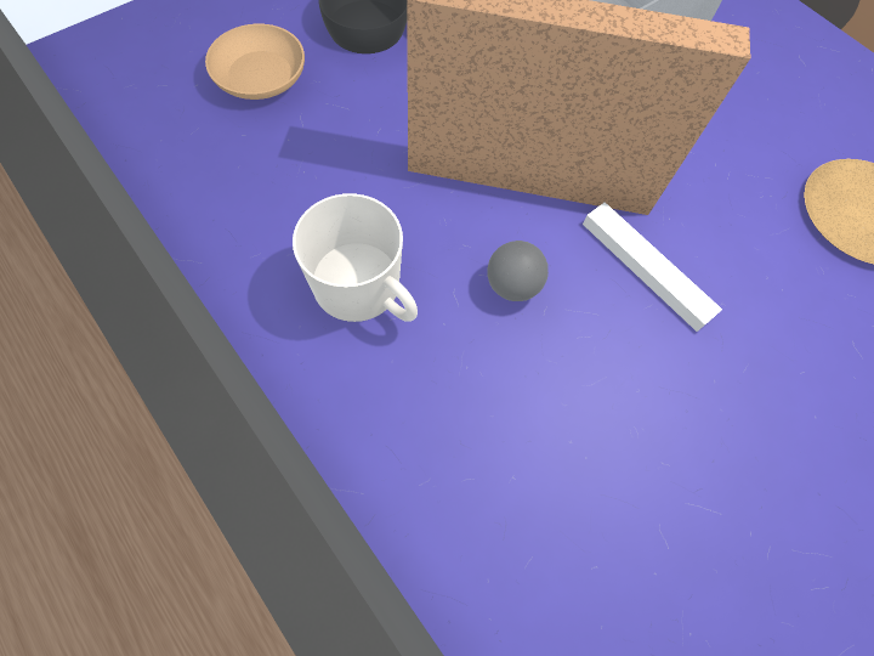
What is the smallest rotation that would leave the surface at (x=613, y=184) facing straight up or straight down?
90 deg
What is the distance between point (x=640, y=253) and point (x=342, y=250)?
29.3 centimetres
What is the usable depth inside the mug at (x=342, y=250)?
7.1 centimetres
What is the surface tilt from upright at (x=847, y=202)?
90 deg
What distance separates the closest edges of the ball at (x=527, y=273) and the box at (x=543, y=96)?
8.5 centimetres
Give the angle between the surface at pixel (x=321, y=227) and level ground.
87 deg
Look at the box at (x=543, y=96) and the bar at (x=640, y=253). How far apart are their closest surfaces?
0.6 centimetres
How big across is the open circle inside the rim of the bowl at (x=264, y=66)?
10.3 centimetres
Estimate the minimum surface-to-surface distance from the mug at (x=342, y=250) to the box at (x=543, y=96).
9.7 centimetres
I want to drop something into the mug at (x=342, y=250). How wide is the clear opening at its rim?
8.8 centimetres
